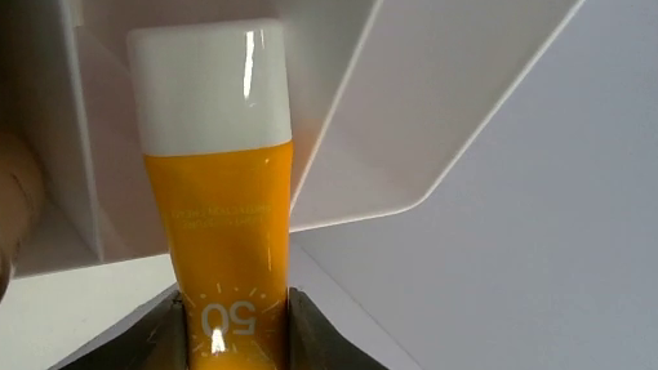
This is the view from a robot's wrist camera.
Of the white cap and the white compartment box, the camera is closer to the white cap.
